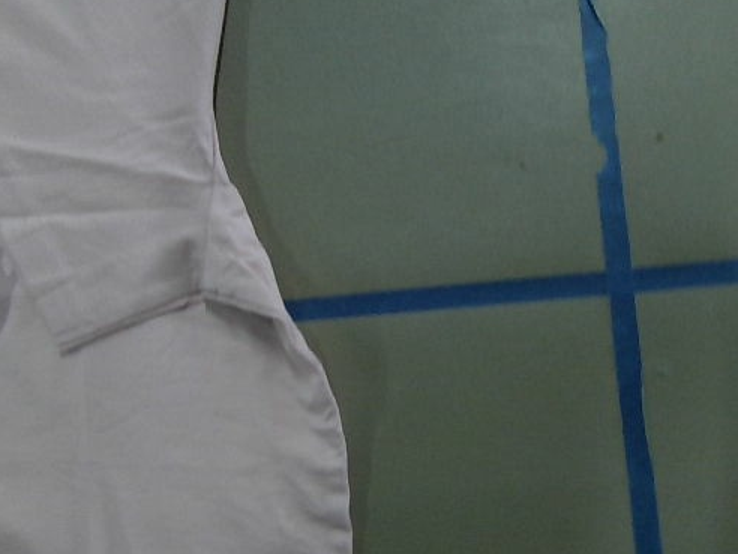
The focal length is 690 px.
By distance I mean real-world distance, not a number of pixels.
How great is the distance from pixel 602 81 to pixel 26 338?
0.885 ft

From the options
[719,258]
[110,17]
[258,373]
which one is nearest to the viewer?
[719,258]

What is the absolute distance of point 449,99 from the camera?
0.946 feet

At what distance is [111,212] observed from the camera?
0.312 m

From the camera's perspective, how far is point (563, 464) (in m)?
0.266

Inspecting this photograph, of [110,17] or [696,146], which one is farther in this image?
[110,17]

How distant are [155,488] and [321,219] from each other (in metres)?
0.133

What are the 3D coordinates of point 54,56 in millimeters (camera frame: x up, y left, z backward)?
(101, 144, -326)

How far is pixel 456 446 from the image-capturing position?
0.902 ft

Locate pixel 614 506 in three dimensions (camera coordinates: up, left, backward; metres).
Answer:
(-0.088, -0.094, -0.261)

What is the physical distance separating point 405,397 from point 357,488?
0.042 m

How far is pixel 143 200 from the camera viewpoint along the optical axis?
308 mm

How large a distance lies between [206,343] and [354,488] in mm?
87

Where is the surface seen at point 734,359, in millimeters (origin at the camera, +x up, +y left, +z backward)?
(-32, -139, -258)

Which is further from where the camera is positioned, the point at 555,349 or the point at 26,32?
the point at 26,32

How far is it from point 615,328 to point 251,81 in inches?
7.33

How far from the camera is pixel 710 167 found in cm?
26.5

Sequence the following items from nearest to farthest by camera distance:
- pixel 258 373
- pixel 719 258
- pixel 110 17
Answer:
1. pixel 719 258
2. pixel 258 373
3. pixel 110 17

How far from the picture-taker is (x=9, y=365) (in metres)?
0.314

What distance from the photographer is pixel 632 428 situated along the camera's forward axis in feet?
0.861

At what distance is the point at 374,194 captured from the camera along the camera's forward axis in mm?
291

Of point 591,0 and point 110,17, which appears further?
point 110,17

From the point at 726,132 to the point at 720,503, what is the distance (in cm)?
14.3
